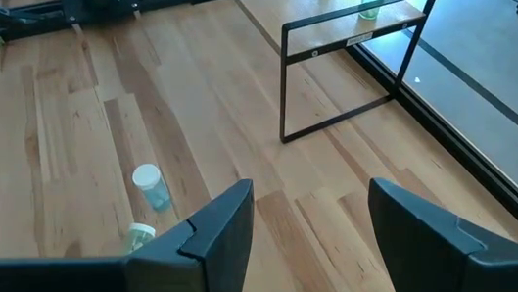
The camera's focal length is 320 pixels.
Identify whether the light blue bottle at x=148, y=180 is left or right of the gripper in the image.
For the light blue bottle at x=148, y=180, it's left.
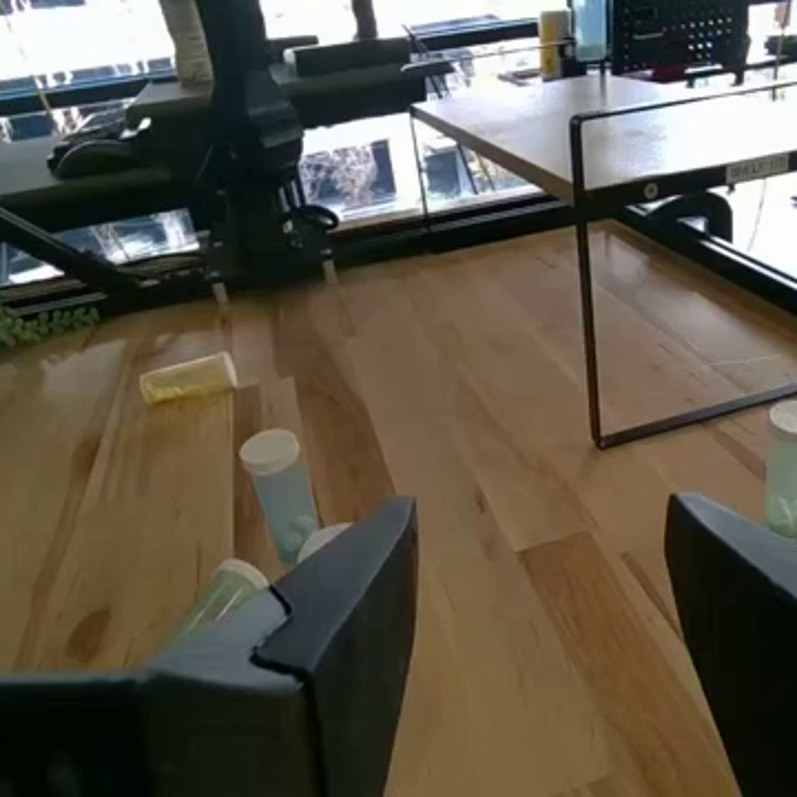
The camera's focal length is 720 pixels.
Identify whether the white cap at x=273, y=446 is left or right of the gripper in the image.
For the white cap at x=273, y=446, it's left.
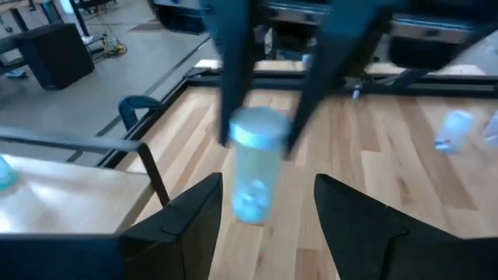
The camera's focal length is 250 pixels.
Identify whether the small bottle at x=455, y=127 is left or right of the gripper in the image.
For the small bottle at x=455, y=127, it's right.
